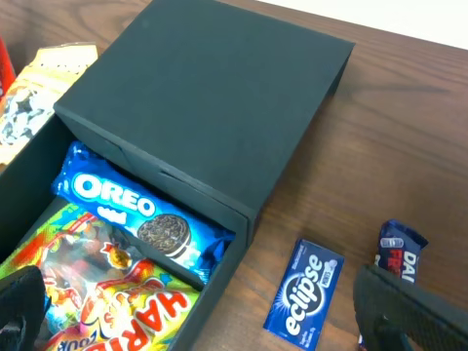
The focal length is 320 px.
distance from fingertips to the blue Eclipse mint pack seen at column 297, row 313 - 7.0 inches
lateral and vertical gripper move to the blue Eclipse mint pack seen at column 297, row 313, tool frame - right by 3.1 inches, down by 4.9 inches
